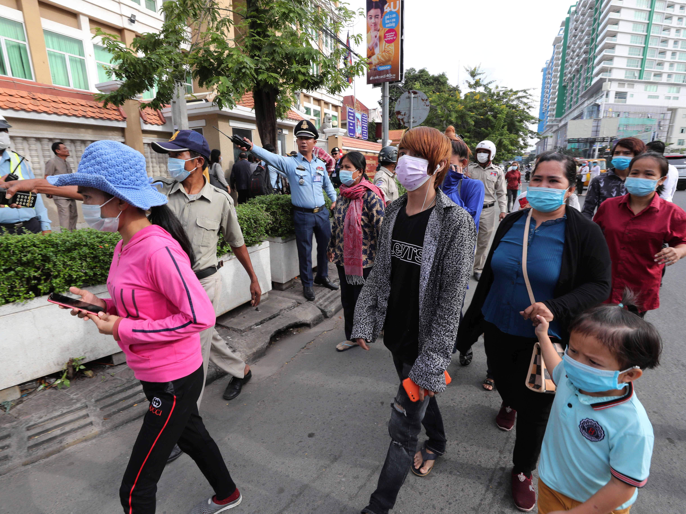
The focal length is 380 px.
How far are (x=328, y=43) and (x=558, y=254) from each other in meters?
11.9

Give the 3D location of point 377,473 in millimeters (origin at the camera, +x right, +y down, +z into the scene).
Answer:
(219, 1394, 2434)

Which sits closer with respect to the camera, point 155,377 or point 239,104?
point 155,377

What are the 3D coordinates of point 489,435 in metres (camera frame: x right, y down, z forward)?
(1.07, 1.32, 2.81)

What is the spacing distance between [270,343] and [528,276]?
2.92 metres

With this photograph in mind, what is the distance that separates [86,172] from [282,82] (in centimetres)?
504

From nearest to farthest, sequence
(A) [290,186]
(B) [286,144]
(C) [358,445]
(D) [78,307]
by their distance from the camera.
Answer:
1. (D) [78,307]
2. (C) [358,445]
3. (A) [290,186]
4. (B) [286,144]

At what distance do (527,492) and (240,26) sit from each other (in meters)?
6.49

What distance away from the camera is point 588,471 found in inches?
56.7

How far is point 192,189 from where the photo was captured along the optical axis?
9.10 feet

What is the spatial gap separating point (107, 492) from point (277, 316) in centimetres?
258

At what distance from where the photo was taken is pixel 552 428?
164 cm

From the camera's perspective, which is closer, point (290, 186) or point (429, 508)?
point (429, 508)

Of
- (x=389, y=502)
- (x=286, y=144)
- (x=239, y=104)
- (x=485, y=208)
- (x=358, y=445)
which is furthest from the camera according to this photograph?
(x=286, y=144)

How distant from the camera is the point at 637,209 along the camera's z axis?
2.87 meters

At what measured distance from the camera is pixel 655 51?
82.7 meters

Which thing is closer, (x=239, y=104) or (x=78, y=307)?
(x=78, y=307)

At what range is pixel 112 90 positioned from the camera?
989 centimetres

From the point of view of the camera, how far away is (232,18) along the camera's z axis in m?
7.64

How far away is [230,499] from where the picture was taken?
6.92ft

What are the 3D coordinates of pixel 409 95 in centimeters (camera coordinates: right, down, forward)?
(136, -331, 774)

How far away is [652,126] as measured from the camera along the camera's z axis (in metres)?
78.8

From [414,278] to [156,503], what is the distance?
6.61ft
